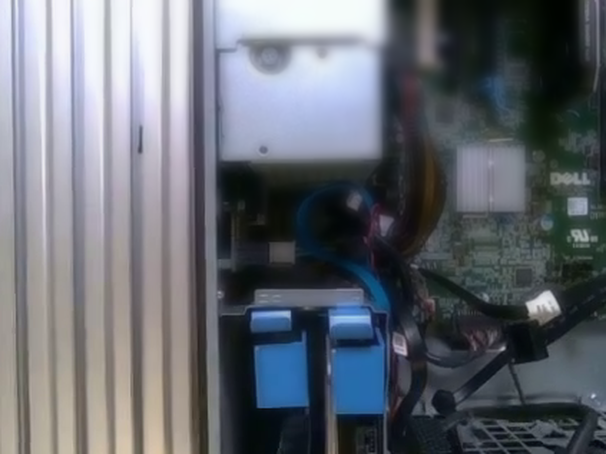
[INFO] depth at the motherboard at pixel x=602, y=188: 361 mm
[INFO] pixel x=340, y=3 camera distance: 220 mm
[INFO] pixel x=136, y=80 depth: 388 mm
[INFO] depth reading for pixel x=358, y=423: 218 mm
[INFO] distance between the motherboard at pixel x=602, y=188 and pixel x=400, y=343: 194 mm
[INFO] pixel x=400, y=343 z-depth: 263 mm
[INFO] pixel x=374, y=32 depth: 220 mm
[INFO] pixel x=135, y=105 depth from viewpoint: 387 mm
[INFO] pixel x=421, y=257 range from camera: 360 mm
